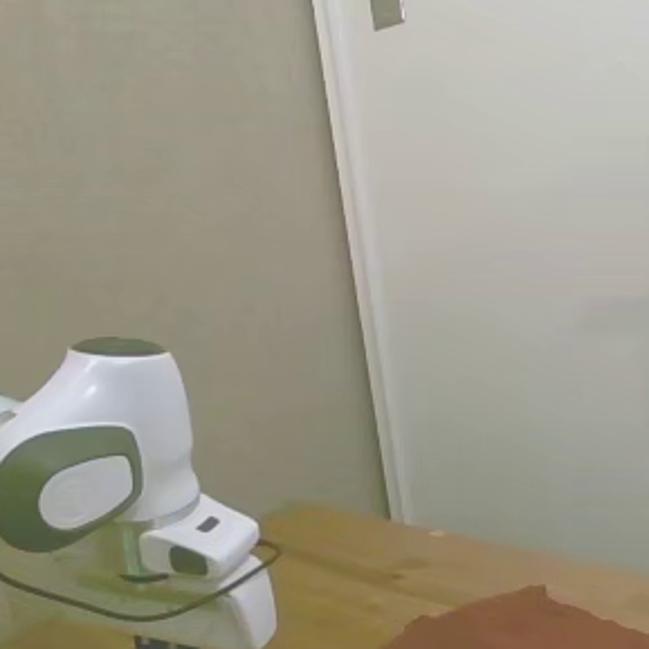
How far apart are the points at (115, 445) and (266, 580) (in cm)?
17.5
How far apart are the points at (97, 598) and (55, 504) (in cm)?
18.7
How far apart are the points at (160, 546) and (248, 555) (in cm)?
7.2
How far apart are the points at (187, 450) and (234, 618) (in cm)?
13.9
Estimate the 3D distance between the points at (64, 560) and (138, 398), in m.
0.193
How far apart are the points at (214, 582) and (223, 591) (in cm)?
1.0
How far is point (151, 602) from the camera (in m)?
0.726
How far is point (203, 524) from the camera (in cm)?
70.0
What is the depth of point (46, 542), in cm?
59.5
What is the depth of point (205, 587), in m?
0.693
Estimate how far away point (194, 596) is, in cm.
71.1
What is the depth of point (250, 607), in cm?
69.4
